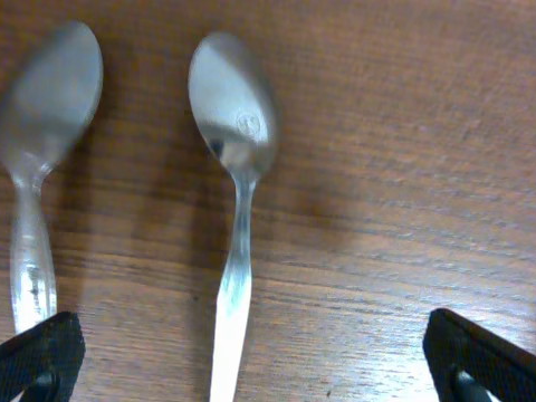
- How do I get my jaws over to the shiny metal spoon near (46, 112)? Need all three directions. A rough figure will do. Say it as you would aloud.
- Two inches left; two inches up; one inch forward.
